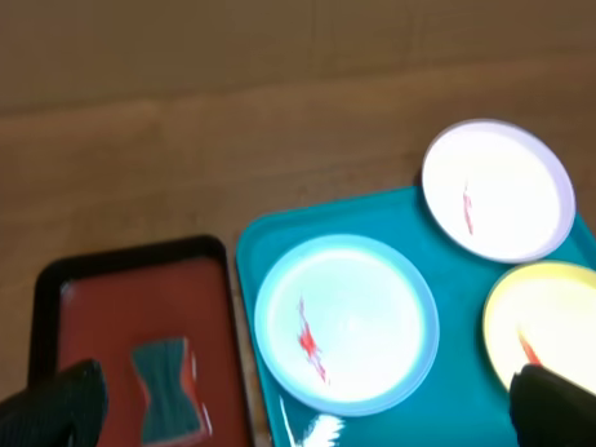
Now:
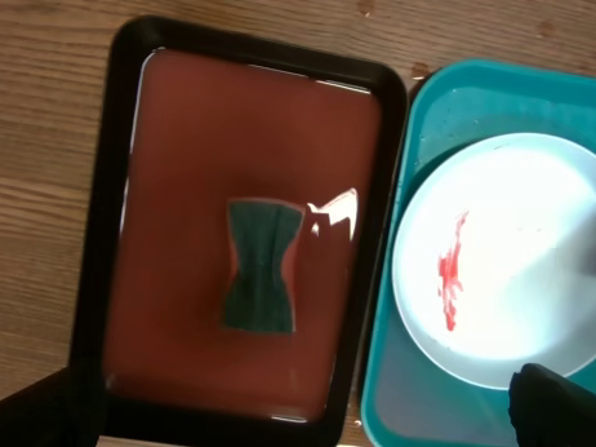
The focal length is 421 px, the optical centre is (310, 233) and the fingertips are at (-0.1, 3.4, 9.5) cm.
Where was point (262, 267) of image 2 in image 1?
[163, 388]
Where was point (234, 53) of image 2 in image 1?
[117, 266]
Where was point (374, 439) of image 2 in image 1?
out of view
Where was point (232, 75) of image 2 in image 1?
[119, 279]
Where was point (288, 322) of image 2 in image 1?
[196, 421]
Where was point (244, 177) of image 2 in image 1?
[138, 336]
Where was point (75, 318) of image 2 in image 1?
out of view
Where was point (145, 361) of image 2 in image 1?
out of view
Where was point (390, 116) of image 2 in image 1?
[224, 264]
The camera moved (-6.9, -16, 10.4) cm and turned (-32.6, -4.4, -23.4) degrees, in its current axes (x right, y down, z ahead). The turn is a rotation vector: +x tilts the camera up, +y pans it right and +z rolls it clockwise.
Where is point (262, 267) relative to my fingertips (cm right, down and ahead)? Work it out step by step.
Same point in image 1: (163, 388)
Lens distortion: small
Without the rotation = (163, 388) rotated by (32.6, 4.4, 23.4) degrees = (200, 83)
Parallax in y = 83 - 267 = -184 px
Pixels from centre = 83 - 233 = -150 px
Depth = (focal length * move down - pixels from centre * move ahead) / parallax = (421 * (-16) - (-150) * 10.4) / (-184) = (-6736 - (-1560)) / (-184) = -5176 / (-184) = 28.1 cm
Right of the camera = (x - centre x) * depth / focal length = (262 - 310) * 28.1 / 421 = -3.2 cm
Down from the camera = (y - centre y) * depth / focal length = (267 - 233) * 28.1 / 421 = 2.3 cm
From the fingertips = (right, down, depth) - fingertips = (-3.2, 2.3, 28.1) - (-0.1, 3.4, 9.5) = (-3.1, -1.1, 18.6) cm
Would the fingertips close on that exact spot? no
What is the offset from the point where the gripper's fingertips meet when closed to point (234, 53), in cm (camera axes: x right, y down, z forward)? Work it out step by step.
Same point in image 1: (117, 266)
Lens distortion: small
Without the rotation = (117, 266) rotated by (32.6, 4.4, 23.4) degrees = (180, -73)
Parallax in y = -73 - 53 = -126 px
Pixels from centre = -73 - 233 = -306 px
Depth = (focal length * move down - pixels from centre * move ahead) / parallax = (421 * (-16) - (-306) * 10.4) / (-126) = (-6736 - (-3182.4)) / (-126) = -3553.6 / (-126) = 28.2 cm
Right of the camera = (x - centre x) * depth / focal length = (234 - 310) * 28.2 / 421 = -5.1 cm
Down from the camera = (y - centre y) * depth / focal length = (53 - 233) * 28.2 / 421 = -12.1 cm
From the fingertips = (right, down, depth) - fingertips = (-5.1, -12.1, 28.2) - (-0.1, 3.4, 9.5) = (-5.0, -15.5, 18.7) cm
Would the fingertips close on that exact spot? no
